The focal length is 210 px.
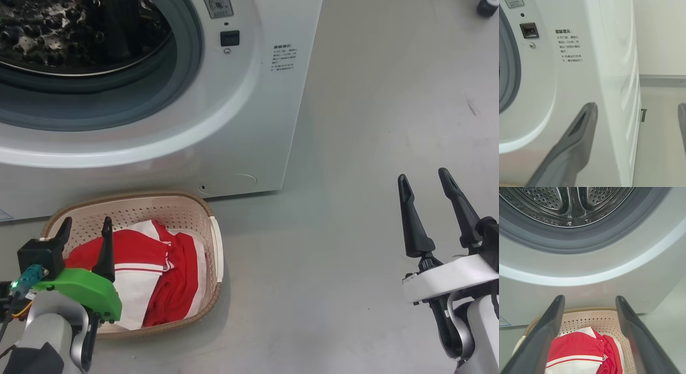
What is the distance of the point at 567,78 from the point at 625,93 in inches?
8.20

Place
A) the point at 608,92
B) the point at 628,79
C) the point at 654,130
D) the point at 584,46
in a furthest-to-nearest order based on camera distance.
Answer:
1. the point at 654,130
2. the point at 628,79
3. the point at 608,92
4. the point at 584,46

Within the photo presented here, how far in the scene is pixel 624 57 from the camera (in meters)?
0.48

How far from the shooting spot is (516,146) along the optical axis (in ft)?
1.38

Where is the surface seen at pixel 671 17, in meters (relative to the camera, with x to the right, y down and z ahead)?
(0.295, -0.290, 0.758)

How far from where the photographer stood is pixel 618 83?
39.8 centimetres

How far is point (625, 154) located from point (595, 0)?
32.2 cm

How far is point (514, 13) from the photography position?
0.30 metres

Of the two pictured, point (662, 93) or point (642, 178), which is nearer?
point (642, 178)

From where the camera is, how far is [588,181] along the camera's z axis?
1.431 feet

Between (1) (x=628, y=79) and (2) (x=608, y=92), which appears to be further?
(1) (x=628, y=79)

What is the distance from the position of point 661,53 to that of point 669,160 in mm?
453

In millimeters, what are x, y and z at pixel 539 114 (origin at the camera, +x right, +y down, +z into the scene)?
(-91, 36, 380)

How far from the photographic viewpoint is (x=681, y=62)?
2.763 ft

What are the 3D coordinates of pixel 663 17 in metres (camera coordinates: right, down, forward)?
(0.265, -0.292, 0.768)

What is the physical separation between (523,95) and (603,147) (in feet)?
0.53

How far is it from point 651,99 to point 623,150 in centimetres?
51.9

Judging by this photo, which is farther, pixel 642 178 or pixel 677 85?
pixel 677 85

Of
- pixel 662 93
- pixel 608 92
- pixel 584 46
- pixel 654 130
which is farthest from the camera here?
pixel 662 93

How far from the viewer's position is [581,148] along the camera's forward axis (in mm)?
84

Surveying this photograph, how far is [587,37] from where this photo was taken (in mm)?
267

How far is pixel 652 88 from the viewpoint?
98.6 cm
